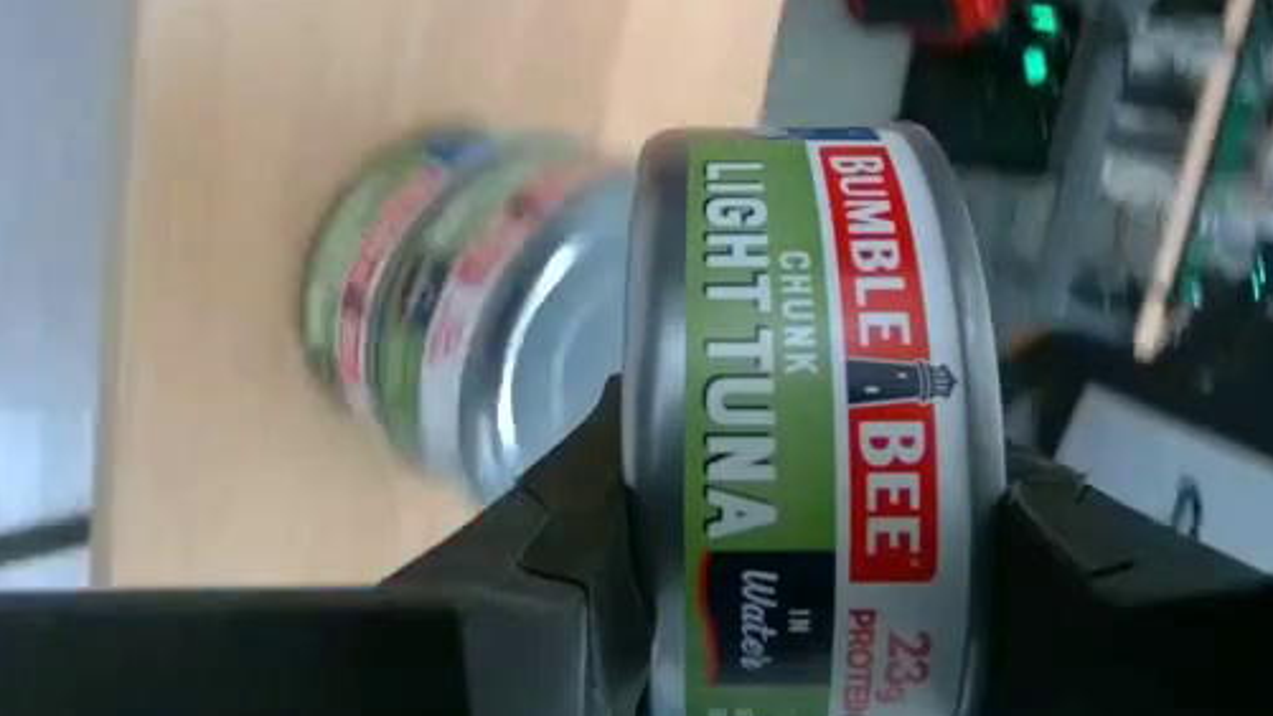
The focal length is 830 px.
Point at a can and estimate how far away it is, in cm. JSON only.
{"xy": [814, 397], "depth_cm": 8.0}
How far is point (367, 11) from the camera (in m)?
0.179
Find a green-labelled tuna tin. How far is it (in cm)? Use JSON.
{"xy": [395, 194], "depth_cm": 17.9}
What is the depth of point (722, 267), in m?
0.087
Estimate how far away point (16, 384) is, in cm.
27.2
